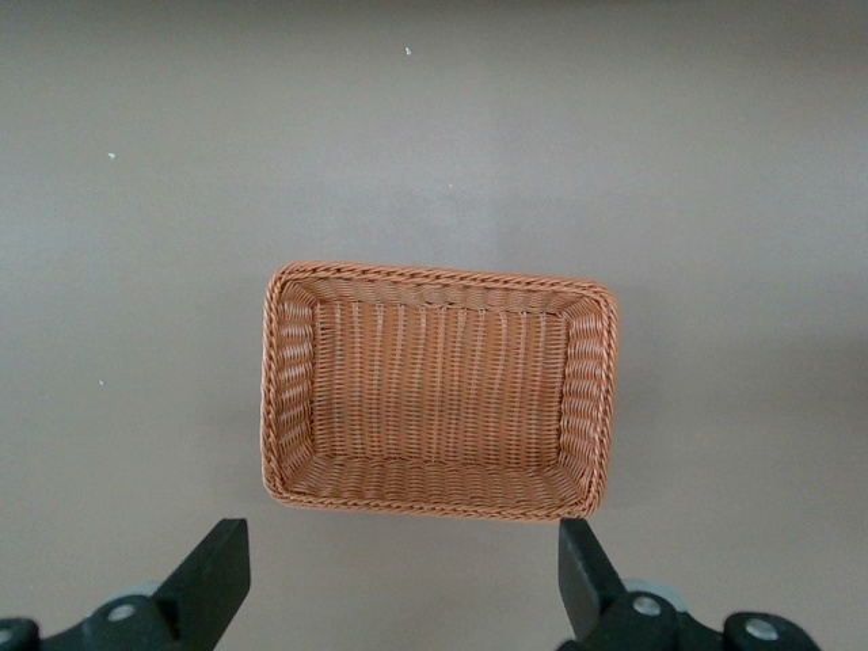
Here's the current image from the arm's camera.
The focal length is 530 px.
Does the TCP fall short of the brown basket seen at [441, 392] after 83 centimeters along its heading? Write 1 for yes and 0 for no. 0
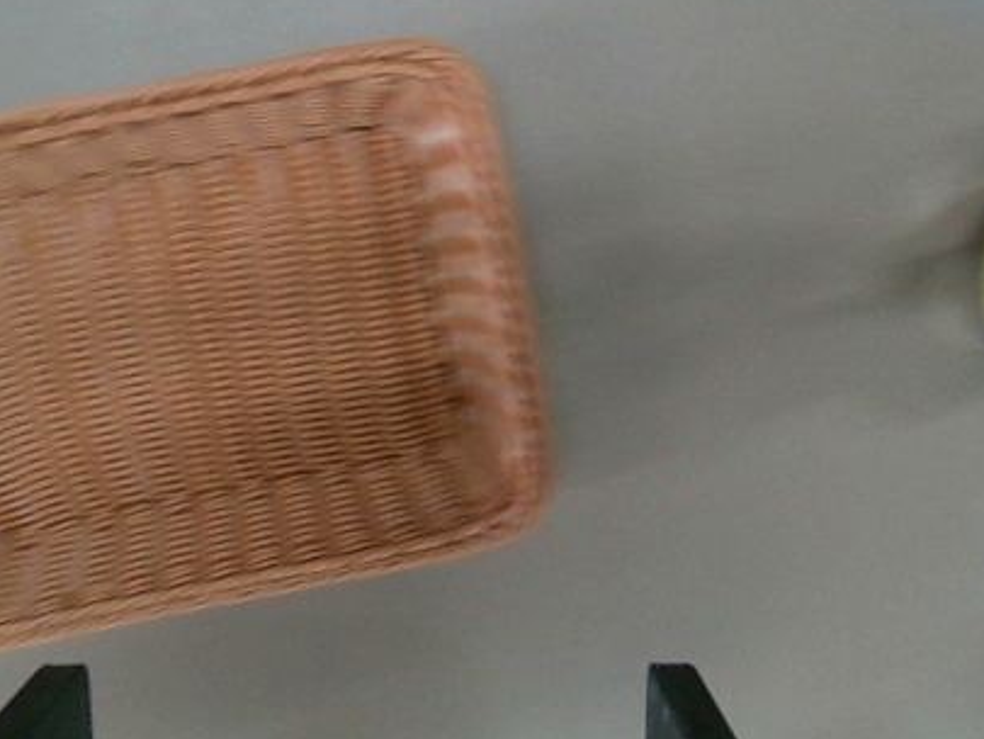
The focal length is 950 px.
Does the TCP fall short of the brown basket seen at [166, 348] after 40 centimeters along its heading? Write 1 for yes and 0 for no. 0
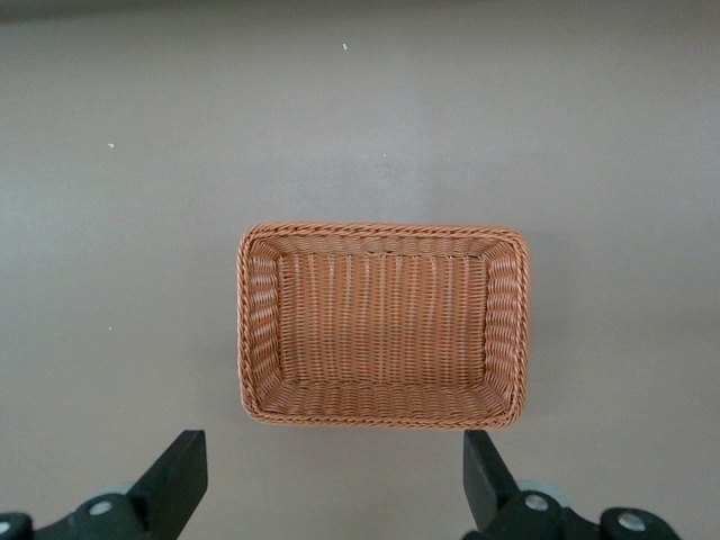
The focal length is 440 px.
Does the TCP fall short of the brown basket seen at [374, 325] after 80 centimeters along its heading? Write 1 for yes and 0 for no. 0
